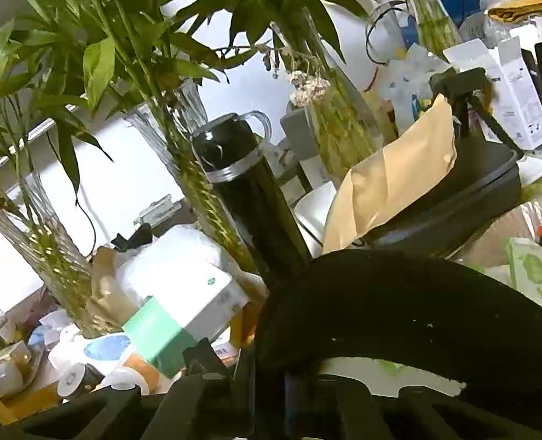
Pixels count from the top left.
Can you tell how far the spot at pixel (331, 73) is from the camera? Around 576 millimeters
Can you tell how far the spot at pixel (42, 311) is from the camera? Around 1014 millimeters
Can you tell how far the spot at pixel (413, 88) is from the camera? Around 603 millimeters
